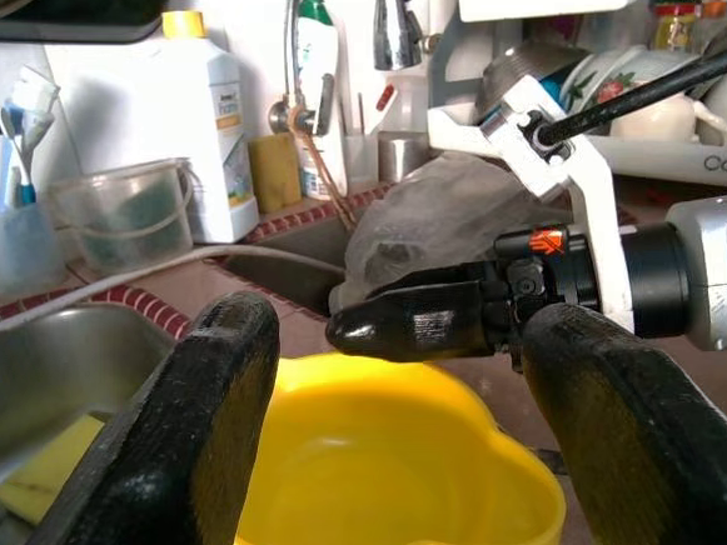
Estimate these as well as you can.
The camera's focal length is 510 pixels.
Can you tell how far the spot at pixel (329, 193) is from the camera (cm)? Looks like 66.9 cm.
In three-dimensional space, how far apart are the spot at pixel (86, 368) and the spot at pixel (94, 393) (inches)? Looks like 1.1 in.
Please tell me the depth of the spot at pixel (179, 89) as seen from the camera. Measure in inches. Around 19.1 in.
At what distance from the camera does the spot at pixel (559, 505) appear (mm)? The depth is 150 mm.
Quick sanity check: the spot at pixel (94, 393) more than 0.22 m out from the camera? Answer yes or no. Yes.
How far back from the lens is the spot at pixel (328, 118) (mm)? Around 622 mm.
